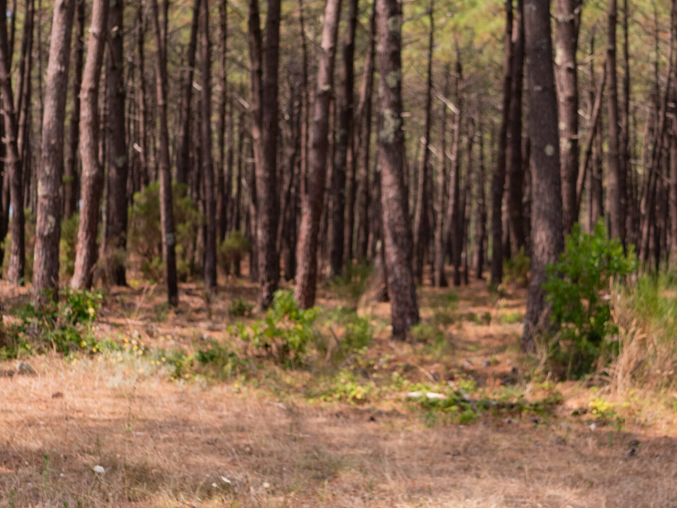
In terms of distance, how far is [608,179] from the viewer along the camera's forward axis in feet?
60.2

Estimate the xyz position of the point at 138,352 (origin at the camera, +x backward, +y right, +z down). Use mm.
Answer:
(-9128, -1876, 929)

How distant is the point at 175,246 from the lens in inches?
596

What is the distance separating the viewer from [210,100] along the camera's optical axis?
1837cm

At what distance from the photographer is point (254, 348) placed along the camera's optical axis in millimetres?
9332

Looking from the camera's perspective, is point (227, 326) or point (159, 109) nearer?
point (227, 326)

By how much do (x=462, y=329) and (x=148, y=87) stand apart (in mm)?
27971

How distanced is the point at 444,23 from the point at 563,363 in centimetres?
2008

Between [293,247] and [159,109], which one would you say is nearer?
[159,109]

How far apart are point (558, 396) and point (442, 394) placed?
1.02 m

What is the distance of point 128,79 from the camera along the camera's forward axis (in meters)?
32.0

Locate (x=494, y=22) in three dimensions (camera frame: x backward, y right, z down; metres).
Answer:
(-26.07, 4.38, -6.50)

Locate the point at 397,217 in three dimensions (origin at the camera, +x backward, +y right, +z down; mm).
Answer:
(-11172, 706, -433)

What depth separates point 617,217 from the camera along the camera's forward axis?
1695cm

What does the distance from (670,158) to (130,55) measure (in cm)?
1723

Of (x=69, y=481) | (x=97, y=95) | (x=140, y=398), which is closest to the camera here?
(x=69, y=481)

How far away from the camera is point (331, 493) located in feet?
18.2

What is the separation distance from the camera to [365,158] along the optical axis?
871 inches

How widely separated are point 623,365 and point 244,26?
2079 centimetres

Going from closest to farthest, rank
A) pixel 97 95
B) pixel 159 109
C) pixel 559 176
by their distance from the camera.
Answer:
1. pixel 559 176
2. pixel 97 95
3. pixel 159 109

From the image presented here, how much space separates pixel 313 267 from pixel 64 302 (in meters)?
2.82

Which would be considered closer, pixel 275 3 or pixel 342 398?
pixel 342 398

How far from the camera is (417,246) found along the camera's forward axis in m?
27.5
